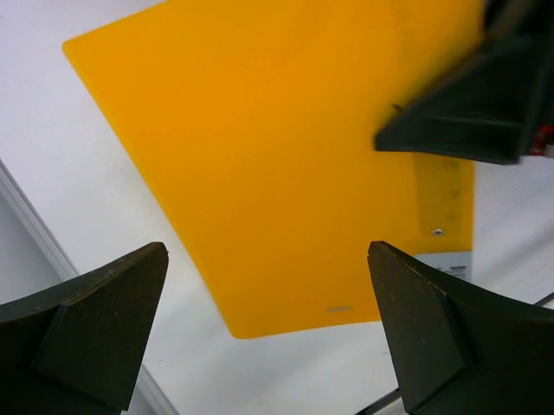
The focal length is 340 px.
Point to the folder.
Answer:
[277,156]

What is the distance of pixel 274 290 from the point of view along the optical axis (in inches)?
11.79

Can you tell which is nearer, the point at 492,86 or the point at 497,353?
the point at 497,353

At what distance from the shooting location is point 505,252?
1.031 feet

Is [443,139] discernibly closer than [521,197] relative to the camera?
Yes

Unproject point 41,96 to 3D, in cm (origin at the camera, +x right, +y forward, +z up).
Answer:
(-28.2, 39.6, 13.7)

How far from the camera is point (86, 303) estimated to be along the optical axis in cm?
9.0

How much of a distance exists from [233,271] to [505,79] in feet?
0.75

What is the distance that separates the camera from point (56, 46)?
38.6cm

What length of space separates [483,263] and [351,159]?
0.623 feet

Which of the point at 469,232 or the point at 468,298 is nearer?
the point at 468,298

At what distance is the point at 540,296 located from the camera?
1.020 feet

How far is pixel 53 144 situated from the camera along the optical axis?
0.40m

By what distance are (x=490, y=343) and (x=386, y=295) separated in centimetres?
6.3

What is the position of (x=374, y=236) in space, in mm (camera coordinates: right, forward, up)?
(72, 257, -19)

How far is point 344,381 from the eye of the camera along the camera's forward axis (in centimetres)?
35.2

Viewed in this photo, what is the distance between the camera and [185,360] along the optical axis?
385 millimetres
